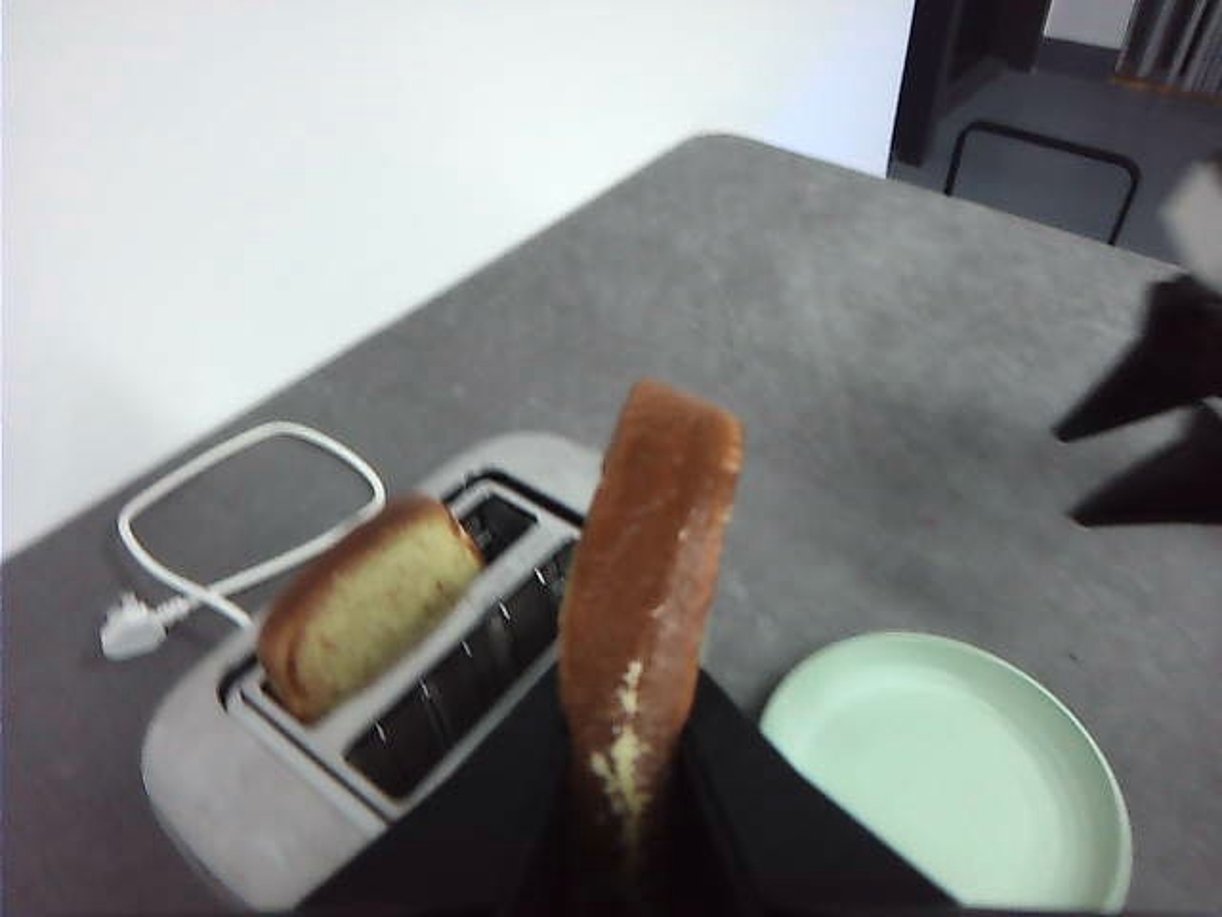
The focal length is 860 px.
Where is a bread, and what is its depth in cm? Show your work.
Position in the image: (375, 593)
Edges: (271, 681), (459, 524)
Size in the image = √((459 - 271)² + (681 - 524)²) = 245 px
Physical size ≈ 10.0 cm
Distance = focal length × physical size / size in the image = 860 × 10.0 / 245 = 35.1 cm
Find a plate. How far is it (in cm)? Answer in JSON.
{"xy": [940, 744], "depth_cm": 53.0}
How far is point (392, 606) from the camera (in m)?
0.384
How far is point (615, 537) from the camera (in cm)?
9.7
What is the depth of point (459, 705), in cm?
40.4
